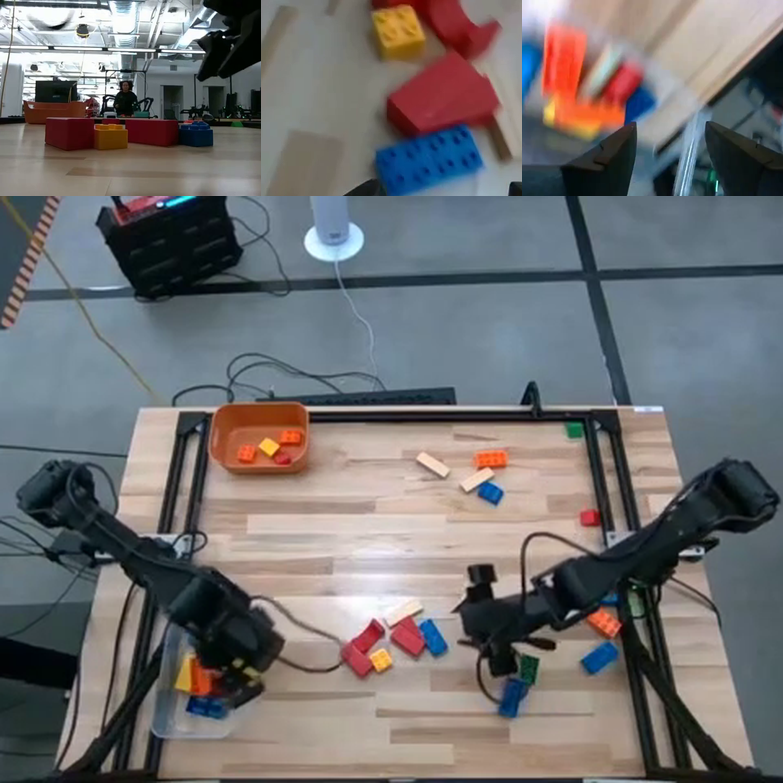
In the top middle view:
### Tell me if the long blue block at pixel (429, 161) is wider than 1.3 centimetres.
Yes.

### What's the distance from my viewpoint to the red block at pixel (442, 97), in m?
About 0.193 metres.

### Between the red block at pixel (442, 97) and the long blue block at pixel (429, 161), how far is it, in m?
About 0.043 metres.

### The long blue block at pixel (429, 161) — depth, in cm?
About 18.5 centimetres.

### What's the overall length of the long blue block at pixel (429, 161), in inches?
About 2.6 inches.

